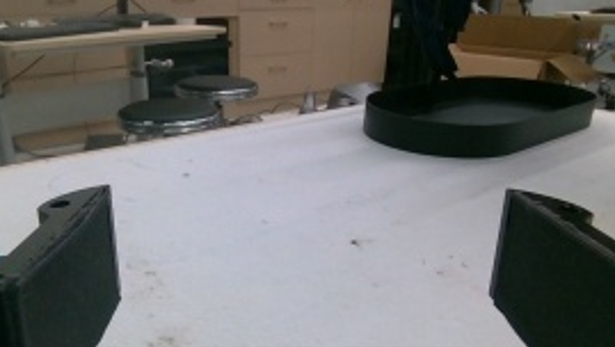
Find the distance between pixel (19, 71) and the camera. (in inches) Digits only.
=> 80.5
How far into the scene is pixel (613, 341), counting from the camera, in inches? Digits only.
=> 2.9
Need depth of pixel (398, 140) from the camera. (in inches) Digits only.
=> 18.0
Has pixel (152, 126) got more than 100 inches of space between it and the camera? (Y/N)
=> N.
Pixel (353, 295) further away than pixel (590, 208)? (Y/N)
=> N.
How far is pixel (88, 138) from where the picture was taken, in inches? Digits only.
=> 83.1
